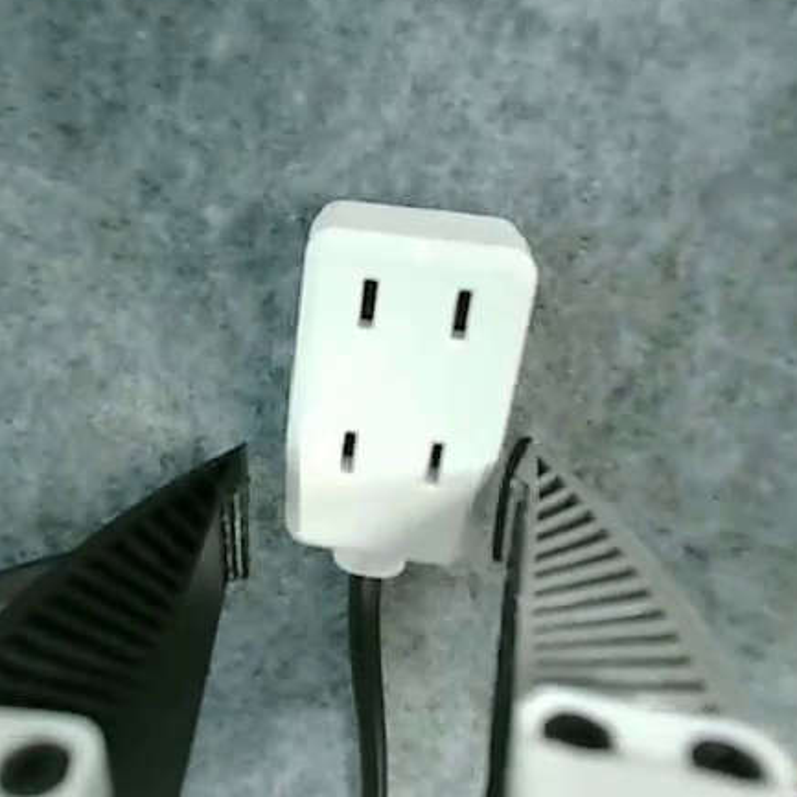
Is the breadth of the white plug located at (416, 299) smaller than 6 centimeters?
Yes.
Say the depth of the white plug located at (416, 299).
10.6 centimeters.
